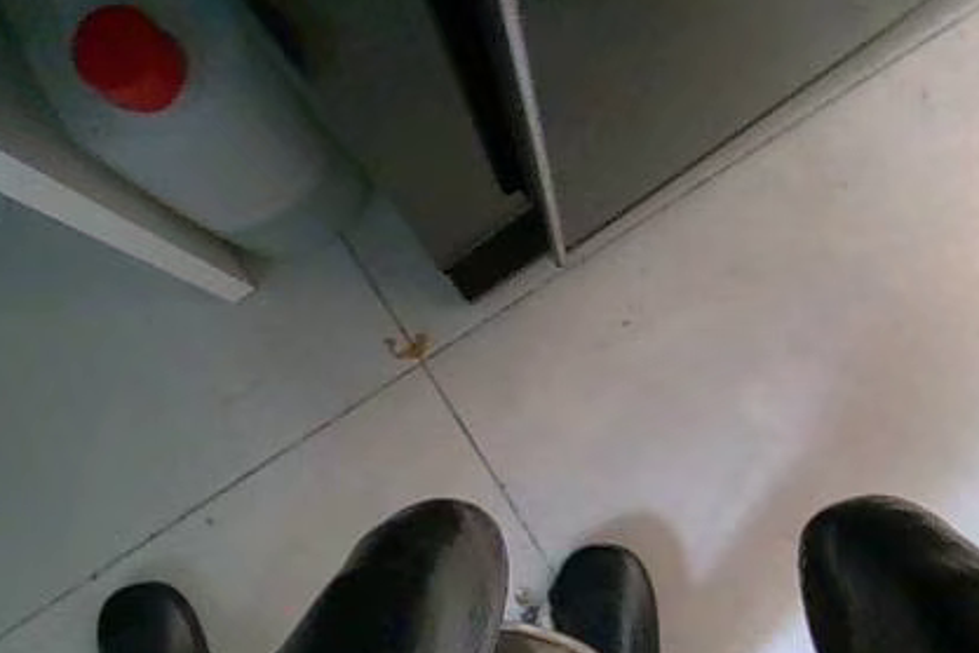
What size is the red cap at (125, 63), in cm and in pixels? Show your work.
Real size ≈ 4.1 cm
Edge pixels: (101, 93), (156, 26)
Size in the image = √((156 - 101)² + (93 - 26)²) = 87 px
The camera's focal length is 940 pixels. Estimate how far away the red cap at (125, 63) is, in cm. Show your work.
Depth = focal length · real size / size in the image = 940 · 4.1 / 87 = 44.3 cm
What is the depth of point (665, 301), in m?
0.652
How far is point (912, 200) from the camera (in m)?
0.648
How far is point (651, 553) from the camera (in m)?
0.649
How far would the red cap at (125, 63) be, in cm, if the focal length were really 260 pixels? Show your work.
Depth = focal length · real size / size in the image = 260 · 4.1 / 87 = 12.3 cm
